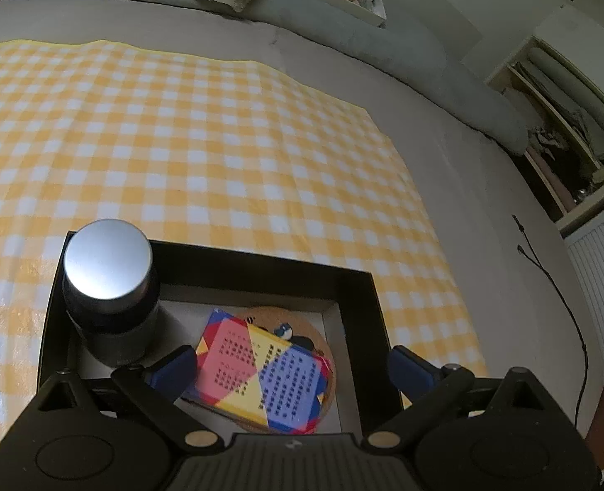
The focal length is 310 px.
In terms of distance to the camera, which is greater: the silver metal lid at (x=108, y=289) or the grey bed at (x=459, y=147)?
The grey bed is more distant.
